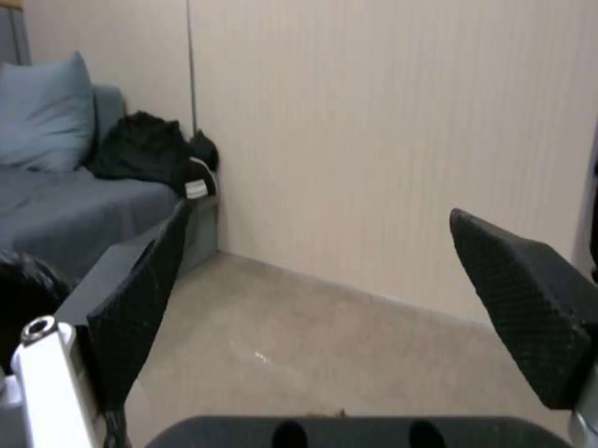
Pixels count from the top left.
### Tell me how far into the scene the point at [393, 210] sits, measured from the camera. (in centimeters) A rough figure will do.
99 cm

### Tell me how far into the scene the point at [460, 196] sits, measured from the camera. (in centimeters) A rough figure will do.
90 cm

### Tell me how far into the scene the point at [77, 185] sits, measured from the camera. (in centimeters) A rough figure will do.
103 cm

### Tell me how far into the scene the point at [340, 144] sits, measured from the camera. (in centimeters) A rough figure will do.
104 cm

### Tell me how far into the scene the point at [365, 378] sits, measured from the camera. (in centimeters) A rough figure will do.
76 cm

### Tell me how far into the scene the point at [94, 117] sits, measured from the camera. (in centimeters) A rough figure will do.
137 cm

